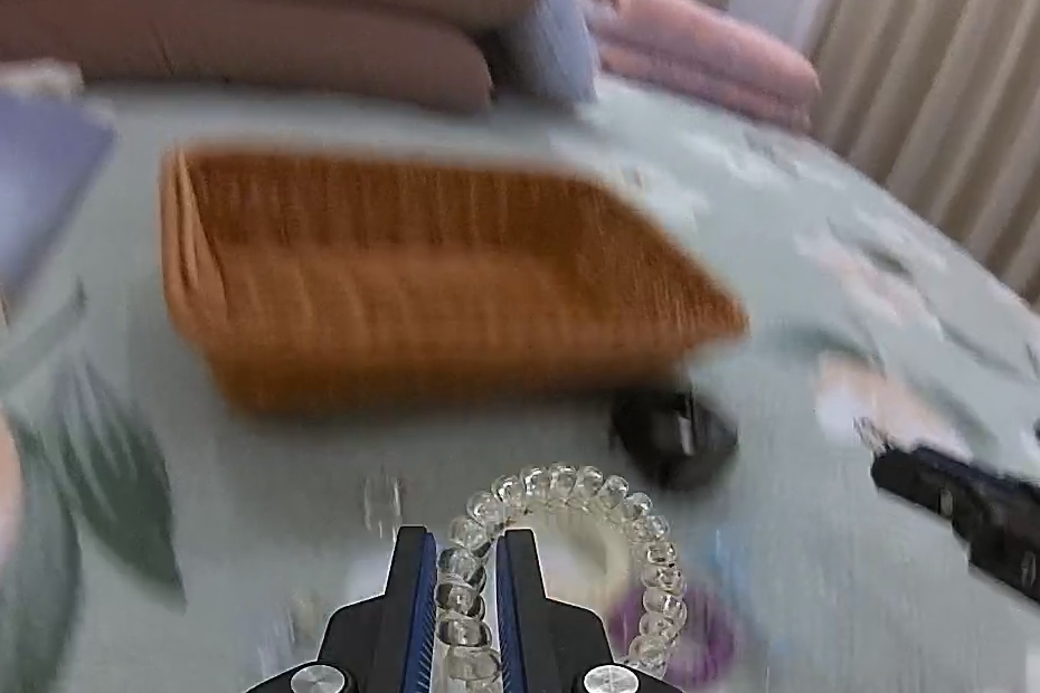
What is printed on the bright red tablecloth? The tablecloth is pale green rather than bright red, and it has flowers and leaves on it.
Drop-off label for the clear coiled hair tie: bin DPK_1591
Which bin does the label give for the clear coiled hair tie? The label gives bin DPK_1591.
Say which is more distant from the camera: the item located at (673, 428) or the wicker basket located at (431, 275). wicker basket
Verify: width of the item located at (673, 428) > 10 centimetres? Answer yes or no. No.
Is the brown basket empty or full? Empty
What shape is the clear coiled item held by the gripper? It is a ring made of beaded-looking coils.
